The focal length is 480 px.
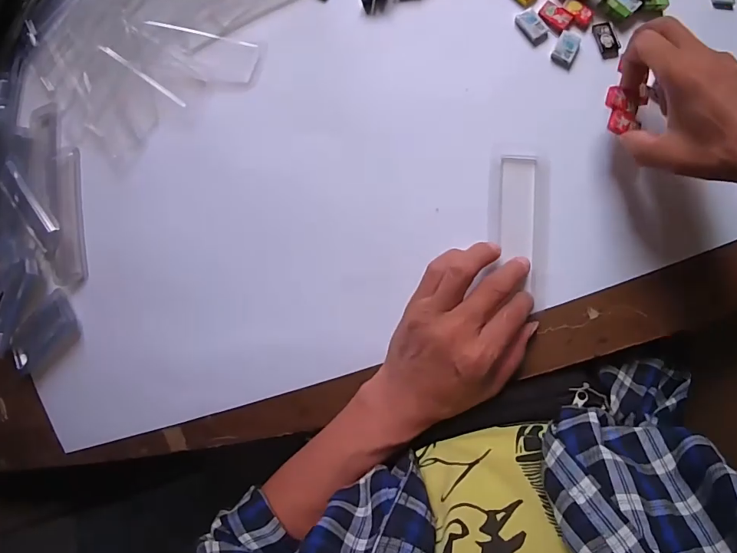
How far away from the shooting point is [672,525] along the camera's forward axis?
0.626 feet

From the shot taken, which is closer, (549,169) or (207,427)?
(549,169)

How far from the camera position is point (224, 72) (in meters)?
0.38

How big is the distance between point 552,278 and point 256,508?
299mm

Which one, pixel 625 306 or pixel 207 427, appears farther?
pixel 207 427

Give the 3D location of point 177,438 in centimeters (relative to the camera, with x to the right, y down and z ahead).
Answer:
(-20.3, 16.2, 44.0)

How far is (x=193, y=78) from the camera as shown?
0.38 meters

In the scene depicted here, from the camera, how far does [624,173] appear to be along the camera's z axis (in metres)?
0.33

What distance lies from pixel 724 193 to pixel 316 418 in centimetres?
41.3

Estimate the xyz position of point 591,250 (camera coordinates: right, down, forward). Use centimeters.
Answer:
(17.3, -2.1, 34.1)

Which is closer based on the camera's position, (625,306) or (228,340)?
(625,306)

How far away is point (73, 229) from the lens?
0.42 meters

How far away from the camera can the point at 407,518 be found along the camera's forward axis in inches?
9.49

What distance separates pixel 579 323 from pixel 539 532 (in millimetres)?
194

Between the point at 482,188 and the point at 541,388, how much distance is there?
0.562ft

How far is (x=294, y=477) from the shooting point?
353 millimetres

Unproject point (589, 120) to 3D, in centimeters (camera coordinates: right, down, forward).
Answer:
(17.0, -12.5, 33.0)

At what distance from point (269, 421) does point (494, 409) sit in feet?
0.66

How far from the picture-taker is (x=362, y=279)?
0.38 metres

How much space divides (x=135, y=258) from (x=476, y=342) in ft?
1.07

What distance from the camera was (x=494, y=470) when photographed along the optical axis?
275mm
